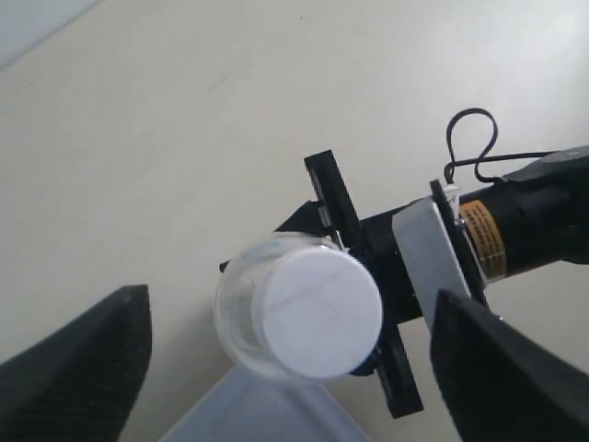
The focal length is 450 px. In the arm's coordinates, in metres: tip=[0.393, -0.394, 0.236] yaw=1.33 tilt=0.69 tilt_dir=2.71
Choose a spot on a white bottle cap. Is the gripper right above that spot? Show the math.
White bottle cap: pixel (316, 306)
Going straight down, the gripper lands at: (292, 323)
Error right in the image ≈ 0.007 m
Error up in the image ≈ 0.005 m
Image right, in the arm's axes = (cos(yaw), sin(yaw)) = (cos(1.33), sin(1.33)) = (0.238, 0.971)
Image up, in the arm's axes = (-sin(yaw), cos(yaw)) = (-0.971, 0.238)
Move = error right × image right + error up × image up = 0.007 × (0.238, 0.971) + 0.005 × (-0.971, 0.238) = (-0.003, 0.008) m
Goal = tip + move = (0.393, -0.394) + (-0.003, 0.008) = (0.390, -0.386) m
Length of the move = √((-0.003)² + 0.008²) = 0.009 m
Lined up (within 0.02 m)? 0.009 < 0.02, so yes
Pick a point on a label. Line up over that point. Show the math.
Label: pixel (483, 230)
Going straight down, the gripper lands at: (292, 323)
Error right in the image ≈ 0.118 m
Error up in the image ≈ 0.054 m
Image right, in the arm's axes = (cos(yaw), sin(yaw)) = (cos(1.33), sin(1.33)) = (0.238, 0.971)
Image up, in the arm's axes = (-sin(yaw), cos(yaw)) = (-0.971, 0.238)
Move = error right × image right + error up × image up = 0.118 × (0.238, 0.971) + 0.054 × (-0.971, 0.238) = (-0.024, 0.127) m
Goal = tip + move = (0.393, -0.394) + (-0.024, 0.127) = (0.369, -0.267) m
Length of the move = √((-0.024)² + 0.127²) = 0.129 m
Lined up before the move (within 0.02 m)? 0.129 ≥ 0.02, so no
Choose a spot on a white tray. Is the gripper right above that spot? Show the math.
White tray: pixel (248, 409)
Going straight down, the gripper lands at: (292, 323)
Error right in the image ≈ 0.004 m
Error up in the image ≈ -0.049 m
Image right, in the arm's axes = (cos(yaw), sin(yaw)) = (cos(1.33), sin(1.33)) = (0.238, 0.971)
Image up, in the arm's axes = (-sin(yaw), cos(yaw)) = (-0.971, 0.238)
Move = error right × image right + error up × image up = 0.004 × (0.238, 0.971) + (-0.049) × (-0.971, 0.238) = (0.049, -0.008) m
Goal = tip + move = (0.393, -0.394) + (0.049, -0.008) = (0.442, -0.402) m
Length of the move = √(0.049² + (-0.008)²) = 0.050 m
Lined up (within 0.02 m)? 0.050 ≥ 0.02, so no
